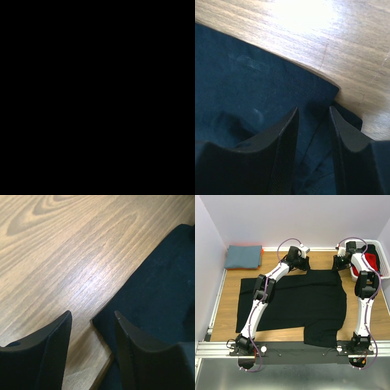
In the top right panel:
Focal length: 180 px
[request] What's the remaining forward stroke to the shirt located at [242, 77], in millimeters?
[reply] 43
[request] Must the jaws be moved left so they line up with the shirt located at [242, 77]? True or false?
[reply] true
